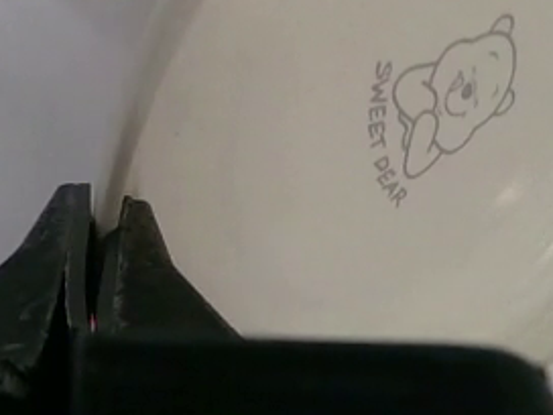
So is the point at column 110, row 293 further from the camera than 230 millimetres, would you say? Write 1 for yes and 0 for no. 0
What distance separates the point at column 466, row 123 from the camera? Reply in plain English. 203 millimetres.
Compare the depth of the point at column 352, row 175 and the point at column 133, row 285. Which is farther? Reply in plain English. Probably the point at column 352, row 175.
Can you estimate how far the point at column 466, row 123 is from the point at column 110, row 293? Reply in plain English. 130 millimetres or so.
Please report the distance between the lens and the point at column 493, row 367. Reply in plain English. Maybe 37 millimetres.
